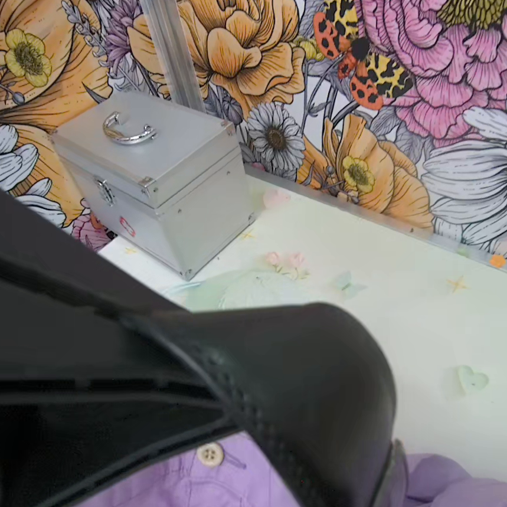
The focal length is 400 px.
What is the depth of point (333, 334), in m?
0.093
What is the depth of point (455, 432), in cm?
43.0
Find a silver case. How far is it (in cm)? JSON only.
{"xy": [166, 192], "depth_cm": 50.2}
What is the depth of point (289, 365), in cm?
8.2
